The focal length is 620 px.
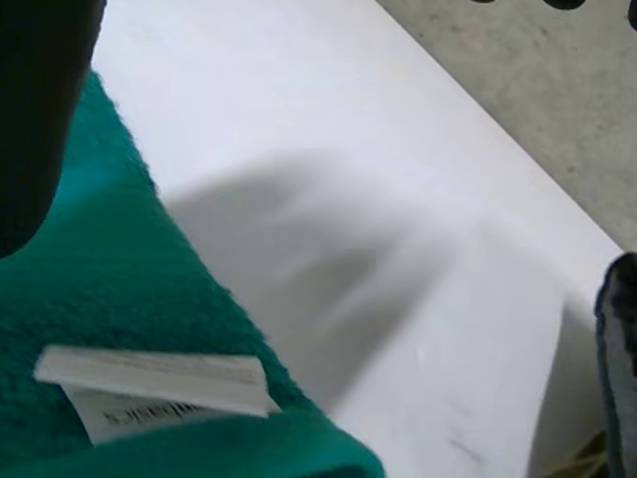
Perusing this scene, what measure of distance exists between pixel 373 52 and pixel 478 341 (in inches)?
10.30

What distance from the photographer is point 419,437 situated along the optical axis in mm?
211

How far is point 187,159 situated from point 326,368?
3.69 inches

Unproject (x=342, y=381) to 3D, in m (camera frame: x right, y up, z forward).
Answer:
(0.008, -0.047, 0.208)

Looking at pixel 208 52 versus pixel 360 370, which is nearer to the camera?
pixel 360 370

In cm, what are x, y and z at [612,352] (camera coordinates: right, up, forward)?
(12.4, -4.8, 25.2)

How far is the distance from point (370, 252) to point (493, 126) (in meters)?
0.303

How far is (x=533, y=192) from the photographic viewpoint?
18.81 inches

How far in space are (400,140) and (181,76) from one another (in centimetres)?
15.2

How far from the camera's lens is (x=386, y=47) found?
483mm

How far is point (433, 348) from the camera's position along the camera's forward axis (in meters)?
0.252

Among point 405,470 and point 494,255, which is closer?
point 405,470

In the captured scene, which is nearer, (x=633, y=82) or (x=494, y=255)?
(x=494, y=255)

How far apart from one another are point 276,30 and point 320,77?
0.041 meters

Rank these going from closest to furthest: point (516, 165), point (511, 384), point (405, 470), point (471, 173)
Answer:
point (405, 470)
point (511, 384)
point (471, 173)
point (516, 165)

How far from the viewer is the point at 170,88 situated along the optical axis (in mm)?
261

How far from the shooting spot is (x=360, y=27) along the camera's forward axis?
0.480 meters

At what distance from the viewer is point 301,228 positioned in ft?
0.825

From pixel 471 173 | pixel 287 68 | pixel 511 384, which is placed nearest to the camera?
pixel 511 384

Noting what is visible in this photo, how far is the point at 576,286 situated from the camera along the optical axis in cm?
39.7

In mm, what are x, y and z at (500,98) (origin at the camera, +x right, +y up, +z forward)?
(168, 130, 554)

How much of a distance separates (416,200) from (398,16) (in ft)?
1.005

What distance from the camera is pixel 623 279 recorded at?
0.999 ft
